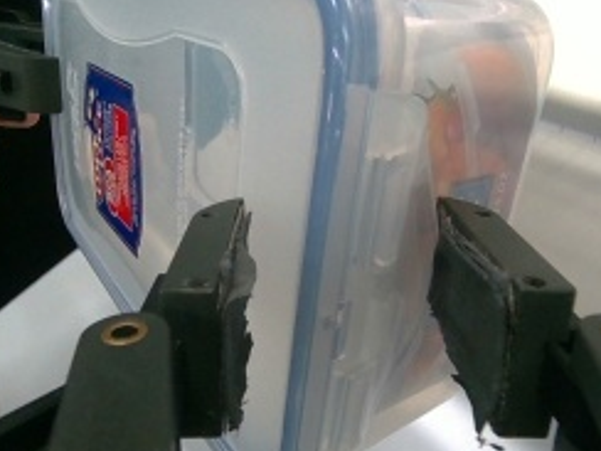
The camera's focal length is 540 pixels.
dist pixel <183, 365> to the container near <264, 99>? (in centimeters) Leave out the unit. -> 5.0
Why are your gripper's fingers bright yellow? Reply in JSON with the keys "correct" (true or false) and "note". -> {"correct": false, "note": "The gripper's fingers are black, not bright yellow."}
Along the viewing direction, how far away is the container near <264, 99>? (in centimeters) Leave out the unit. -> 9.8
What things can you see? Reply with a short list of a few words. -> plastic container, label, black gripper fingers, white surface
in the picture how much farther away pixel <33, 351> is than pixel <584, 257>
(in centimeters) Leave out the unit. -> 15.8
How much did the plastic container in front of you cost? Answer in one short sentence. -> I can't tell its price from the photo.
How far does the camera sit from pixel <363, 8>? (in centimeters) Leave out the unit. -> 8.0
